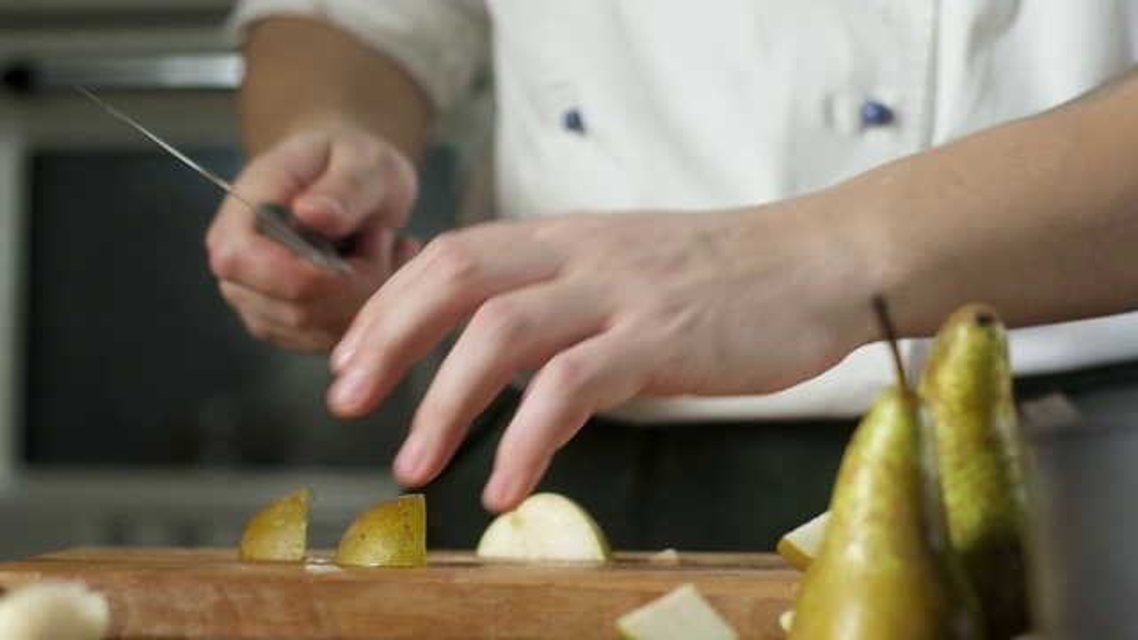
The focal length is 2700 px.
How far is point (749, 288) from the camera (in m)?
0.808
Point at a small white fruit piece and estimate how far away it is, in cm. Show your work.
Pixel: (544, 532)
Edge pixels: (482, 534), (603, 532)
Apparent size = √((603 − 482)² + (534 − 532)²) = 121 px
True size ≈ 4.2 cm
Distance from the camera = focal length × true size / apparent size = 2700 × 4.2 / 121 = 93.7 cm
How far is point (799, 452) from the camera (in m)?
1.077
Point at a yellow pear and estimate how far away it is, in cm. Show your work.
Pixel: (388, 536)
Edge pixels: (336, 559), (425, 518)
Apparent size = √((425 − 336)² + (559 − 518)²) = 98 px
True size ≈ 3.2 cm
Distance from the camera = focal length × true size / apparent size = 2700 × 3.2 / 98 = 88.2 cm
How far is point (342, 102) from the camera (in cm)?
118.9
